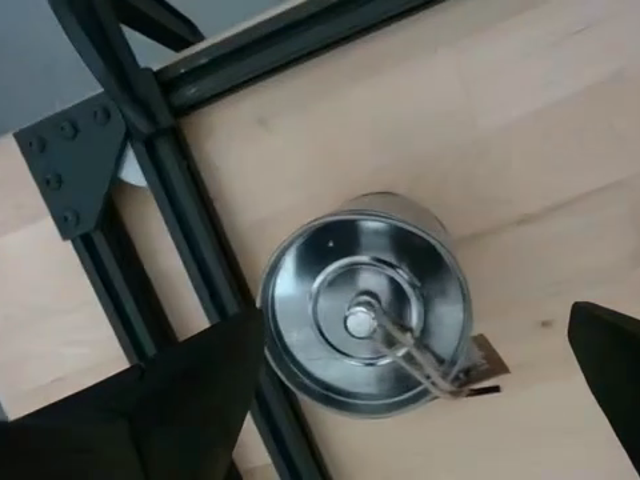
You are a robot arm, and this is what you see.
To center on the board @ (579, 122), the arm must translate right.
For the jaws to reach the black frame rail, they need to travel 16 centimetres to the left, 3 centimetres up and 12 centimetres forward.
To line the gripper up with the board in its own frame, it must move 4 centimetres up.
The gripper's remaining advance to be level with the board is 12 centimetres.
